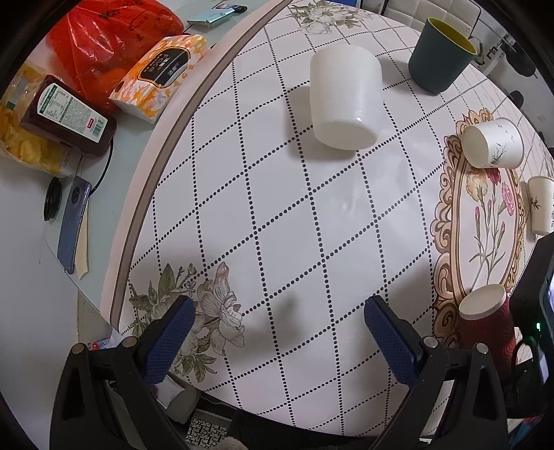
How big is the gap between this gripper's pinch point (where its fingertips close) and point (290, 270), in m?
0.067

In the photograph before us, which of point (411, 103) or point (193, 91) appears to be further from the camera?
point (193, 91)

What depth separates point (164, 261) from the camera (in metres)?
0.211

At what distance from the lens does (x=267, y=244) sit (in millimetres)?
200

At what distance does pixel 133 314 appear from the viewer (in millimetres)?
212

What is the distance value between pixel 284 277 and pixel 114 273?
22.4 centimetres

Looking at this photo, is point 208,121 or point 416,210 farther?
point 208,121

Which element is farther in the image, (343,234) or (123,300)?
(123,300)

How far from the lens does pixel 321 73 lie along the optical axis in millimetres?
148

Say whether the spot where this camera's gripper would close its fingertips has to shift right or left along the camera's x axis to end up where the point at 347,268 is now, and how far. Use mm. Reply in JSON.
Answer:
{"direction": "right", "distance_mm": 65}

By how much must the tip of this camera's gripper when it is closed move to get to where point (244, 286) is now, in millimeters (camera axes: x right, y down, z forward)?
(-32, 15, 69)

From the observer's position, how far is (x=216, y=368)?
0.644 ft

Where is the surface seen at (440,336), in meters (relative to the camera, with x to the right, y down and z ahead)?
(0.189, 0.119, 0.173)

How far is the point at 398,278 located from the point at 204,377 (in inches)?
9.39

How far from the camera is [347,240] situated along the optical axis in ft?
0.632

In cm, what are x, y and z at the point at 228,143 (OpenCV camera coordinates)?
(-5.5, -9.9, 21.2)

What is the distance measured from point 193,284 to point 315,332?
0.133 metres

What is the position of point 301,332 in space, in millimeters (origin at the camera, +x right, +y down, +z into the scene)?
(22, 95, 191)

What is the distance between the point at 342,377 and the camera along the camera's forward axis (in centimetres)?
18.2

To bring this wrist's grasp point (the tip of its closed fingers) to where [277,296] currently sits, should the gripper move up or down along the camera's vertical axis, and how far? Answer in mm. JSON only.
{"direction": "down", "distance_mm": 24}

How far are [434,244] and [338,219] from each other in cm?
11.3

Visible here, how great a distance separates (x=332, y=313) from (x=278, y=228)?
9.7cm

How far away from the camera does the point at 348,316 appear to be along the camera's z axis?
187 mm

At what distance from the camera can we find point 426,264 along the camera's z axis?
0.182 meters

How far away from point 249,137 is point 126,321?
0.912ft
